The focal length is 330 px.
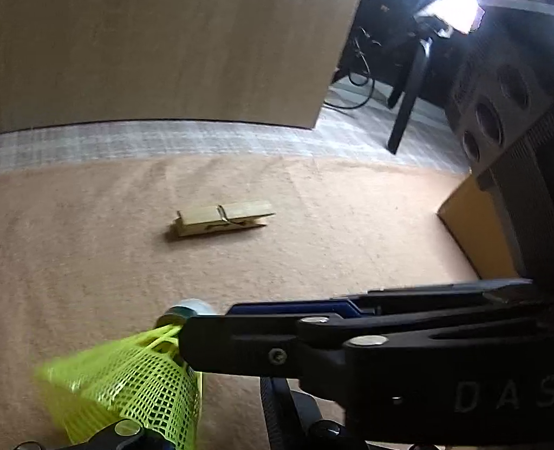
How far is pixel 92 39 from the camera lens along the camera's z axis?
181 millimetres

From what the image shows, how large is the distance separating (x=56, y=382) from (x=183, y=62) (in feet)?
0.77

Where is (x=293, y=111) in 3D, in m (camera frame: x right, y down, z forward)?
(0.019, -0.110, 0.311)

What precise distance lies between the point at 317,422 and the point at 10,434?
0.391ft

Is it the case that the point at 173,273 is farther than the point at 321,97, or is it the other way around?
the point at 321,97

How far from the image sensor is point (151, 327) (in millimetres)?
138

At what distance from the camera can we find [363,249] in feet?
0.77

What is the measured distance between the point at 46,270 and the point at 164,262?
2.43 inches

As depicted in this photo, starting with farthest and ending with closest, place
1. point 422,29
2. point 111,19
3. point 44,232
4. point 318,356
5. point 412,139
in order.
point 412,139 > point 422,29 > point 111,19 > point 44,232 > point 318,356

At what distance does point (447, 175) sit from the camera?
16.74 inches

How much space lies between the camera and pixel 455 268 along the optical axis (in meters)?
0.28

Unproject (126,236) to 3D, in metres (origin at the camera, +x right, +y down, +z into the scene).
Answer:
(-0.080, 0.005, 0.165)

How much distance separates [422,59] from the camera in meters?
0.35

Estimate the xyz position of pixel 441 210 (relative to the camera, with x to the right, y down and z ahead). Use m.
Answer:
(0.175, -0.020, 0.325)

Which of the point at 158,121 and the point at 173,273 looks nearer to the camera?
the point at 173,273

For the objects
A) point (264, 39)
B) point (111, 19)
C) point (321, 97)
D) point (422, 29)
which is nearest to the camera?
point (111, 19)

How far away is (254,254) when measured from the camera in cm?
19.1

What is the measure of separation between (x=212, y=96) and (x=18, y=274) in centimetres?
20.1

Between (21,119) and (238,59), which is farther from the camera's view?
(238,59)

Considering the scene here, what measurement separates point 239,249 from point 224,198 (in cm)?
4.0

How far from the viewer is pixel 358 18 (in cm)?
37.4

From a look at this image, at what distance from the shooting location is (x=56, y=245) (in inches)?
5.66

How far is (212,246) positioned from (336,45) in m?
0.23
